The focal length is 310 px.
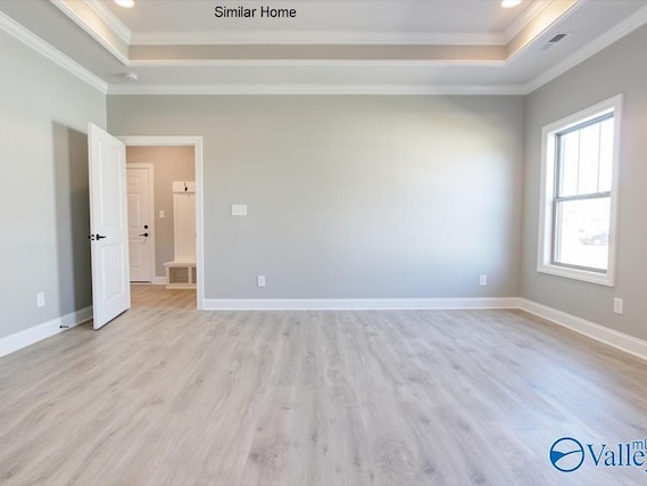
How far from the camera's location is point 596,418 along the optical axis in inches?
68.4

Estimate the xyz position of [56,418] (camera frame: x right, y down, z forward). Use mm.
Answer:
(-1464, 960, 1721)

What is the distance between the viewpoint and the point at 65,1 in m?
2.47

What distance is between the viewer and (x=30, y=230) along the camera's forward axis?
111 inches

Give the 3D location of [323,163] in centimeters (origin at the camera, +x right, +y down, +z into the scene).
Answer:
(0, -99, 390)

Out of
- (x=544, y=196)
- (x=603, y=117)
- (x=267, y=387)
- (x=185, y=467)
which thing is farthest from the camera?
(x=544, y=196)

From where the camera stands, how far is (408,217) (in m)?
3.95

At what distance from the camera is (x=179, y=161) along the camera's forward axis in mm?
5684

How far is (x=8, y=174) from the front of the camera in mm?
2602

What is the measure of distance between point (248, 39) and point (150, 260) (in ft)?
13.8

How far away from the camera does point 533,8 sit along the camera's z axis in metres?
2.84

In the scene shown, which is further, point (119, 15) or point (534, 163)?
point (534, 163)

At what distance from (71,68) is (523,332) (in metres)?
5.31

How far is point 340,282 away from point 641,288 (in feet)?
9.07

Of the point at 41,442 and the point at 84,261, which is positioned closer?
the point at 41,442

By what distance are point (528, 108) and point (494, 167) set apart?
81cm

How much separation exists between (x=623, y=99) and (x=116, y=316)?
214 inches

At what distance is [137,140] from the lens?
387 cm

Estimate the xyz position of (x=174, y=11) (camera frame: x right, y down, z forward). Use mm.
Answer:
(-1377, -2135, 2908)

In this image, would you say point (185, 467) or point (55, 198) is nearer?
point (185, 467)

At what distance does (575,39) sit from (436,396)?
10.9 ft

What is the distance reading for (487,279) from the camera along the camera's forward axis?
13.1 ft

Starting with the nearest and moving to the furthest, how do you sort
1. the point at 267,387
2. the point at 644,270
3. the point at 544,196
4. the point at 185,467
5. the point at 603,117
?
the point at 185,467
the point at 267,387
the point at 644,270
the point at 603,117
the point at 544,196
